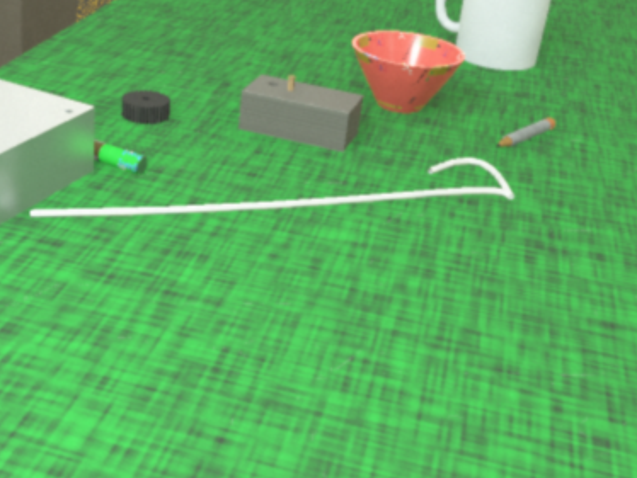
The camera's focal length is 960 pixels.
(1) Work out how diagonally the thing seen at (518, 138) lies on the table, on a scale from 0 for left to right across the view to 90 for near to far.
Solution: 49°.
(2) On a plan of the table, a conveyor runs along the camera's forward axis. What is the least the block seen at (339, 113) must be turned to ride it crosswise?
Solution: 17°.
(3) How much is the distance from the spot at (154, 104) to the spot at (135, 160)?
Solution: 10.7cm.
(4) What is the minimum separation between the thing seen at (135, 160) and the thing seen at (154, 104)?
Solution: 7.0cm.
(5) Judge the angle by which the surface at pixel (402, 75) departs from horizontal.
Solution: 63°.
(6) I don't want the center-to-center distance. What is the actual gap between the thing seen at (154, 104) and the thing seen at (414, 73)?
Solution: 17.3cm.
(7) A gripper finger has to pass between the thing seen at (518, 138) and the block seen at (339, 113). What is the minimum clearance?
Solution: 11.5cm.
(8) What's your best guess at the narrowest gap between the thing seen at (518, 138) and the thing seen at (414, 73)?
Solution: 7.4cm.
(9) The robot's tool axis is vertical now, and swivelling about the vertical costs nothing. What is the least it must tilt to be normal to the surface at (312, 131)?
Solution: 90°.
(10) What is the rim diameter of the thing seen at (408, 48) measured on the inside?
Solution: 9.5cm.
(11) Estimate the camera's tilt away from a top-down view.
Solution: 62°.
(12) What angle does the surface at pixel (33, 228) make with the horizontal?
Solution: 0°.
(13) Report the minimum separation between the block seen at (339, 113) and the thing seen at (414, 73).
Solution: 4.4cm.
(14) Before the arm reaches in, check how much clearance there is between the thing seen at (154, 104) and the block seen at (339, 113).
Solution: 6.0cm.
